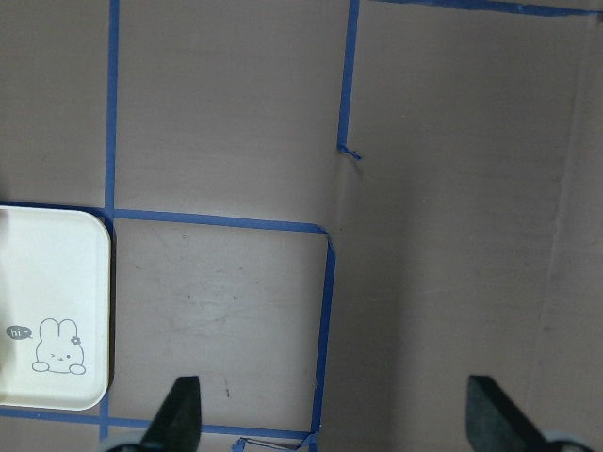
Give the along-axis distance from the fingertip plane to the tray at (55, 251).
Approx. 30.7 cm.
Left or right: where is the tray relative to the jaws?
Left.
